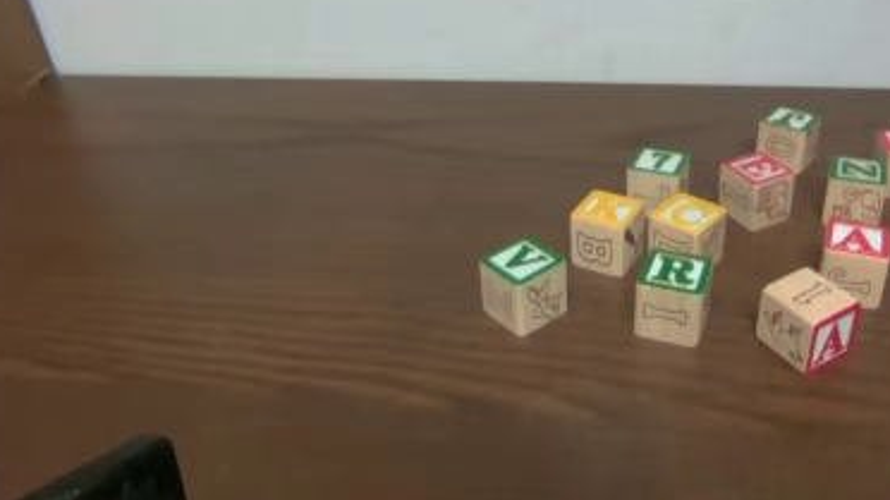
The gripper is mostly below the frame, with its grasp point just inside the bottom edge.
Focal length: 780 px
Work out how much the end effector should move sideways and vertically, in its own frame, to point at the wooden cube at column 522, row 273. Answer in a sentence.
It's 1 cm to the left and 11 cm down in the gripper's frame.
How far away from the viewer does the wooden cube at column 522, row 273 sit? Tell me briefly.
Looks like 35 cm.
